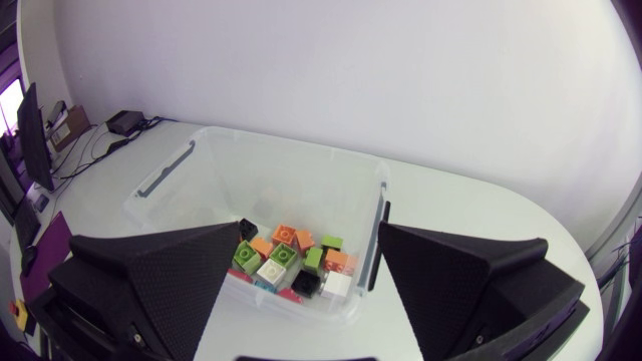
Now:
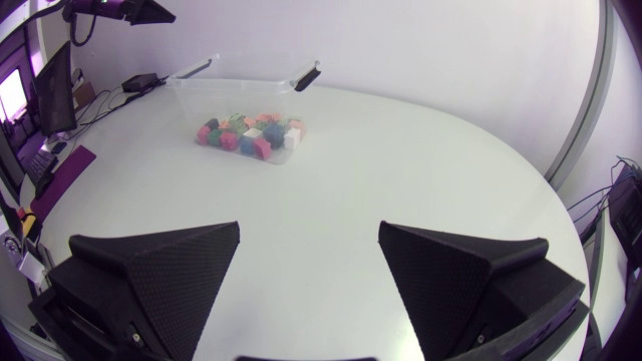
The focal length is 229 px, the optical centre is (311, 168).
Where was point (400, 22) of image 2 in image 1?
[470, 73]
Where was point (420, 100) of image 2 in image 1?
[476, 172]
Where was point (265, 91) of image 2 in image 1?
[308, 319]
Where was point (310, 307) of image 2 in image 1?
out of view
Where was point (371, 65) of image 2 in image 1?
[424, 129]
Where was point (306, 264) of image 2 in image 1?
out of view
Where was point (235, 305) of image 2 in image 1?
out of view
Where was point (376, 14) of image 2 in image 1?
[439, 59]
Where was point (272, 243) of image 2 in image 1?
out of view
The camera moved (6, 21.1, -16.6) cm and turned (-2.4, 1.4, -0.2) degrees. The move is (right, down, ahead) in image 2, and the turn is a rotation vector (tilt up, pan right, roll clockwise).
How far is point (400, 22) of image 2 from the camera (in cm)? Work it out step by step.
In image 1: (470, 73)
Lens distortion: too large to triangulate
Estimated depth ≈ 51.9 cm
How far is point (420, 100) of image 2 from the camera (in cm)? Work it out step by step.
In image 1: (476, 172)
Lens distortion: too large to triangulate
Estimated depth ≈ 65.4 cm
